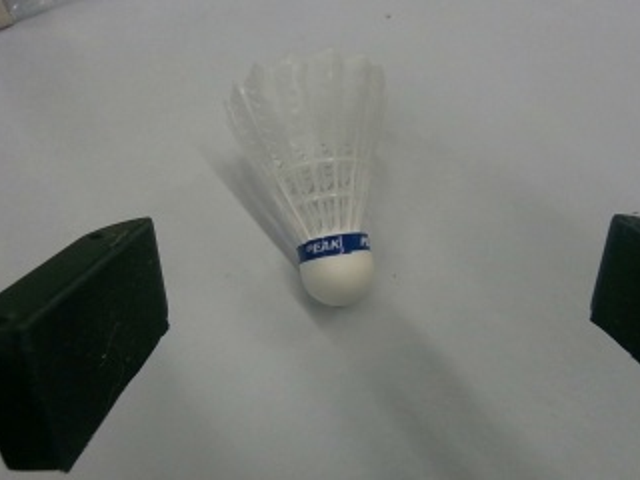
Q1. Let me know the depth of pixel x=461, y=151.
A1. 191 millimeters

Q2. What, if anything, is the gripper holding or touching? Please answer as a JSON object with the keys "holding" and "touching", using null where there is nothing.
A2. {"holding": null, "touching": null}

Q3. How far is the shuttlecock @ x=325, y=191 from where the picture was taken?
A3. 155 millimeters

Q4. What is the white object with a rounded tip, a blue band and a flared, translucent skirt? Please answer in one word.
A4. Shuttlecock

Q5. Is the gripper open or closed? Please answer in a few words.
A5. The gripper is open.

Q6. Depth of pixel x=501, y=167 from the viewer?
A6. 186 millimeters

